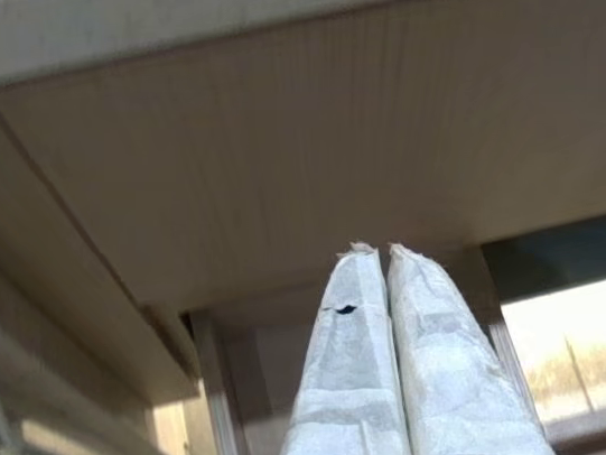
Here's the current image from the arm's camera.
Measured from the camera, the spot at (525, 258) is 83.4 centimeters away.
The z-distance from the camera to the spot at (35, 164) is 35.5 centimeters.
The spot at (246, 161) is at a depth of 39.8 centimeters.
